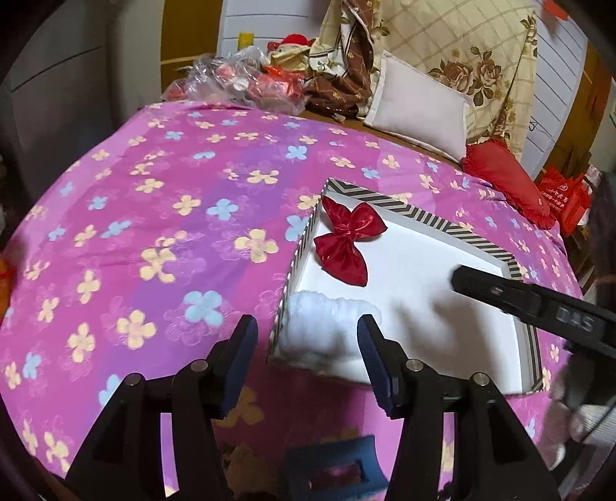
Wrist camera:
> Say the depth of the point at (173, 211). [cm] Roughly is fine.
Close to 26 cm.
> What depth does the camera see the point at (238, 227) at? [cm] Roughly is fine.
Its depth is about 26 cm.
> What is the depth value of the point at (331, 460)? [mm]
About 112 mm from the camera.
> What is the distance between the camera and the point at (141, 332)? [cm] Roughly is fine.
About 17 cm from the camera.
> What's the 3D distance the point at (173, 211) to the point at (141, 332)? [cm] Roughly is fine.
I get 16 cm.
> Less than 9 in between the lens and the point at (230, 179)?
No
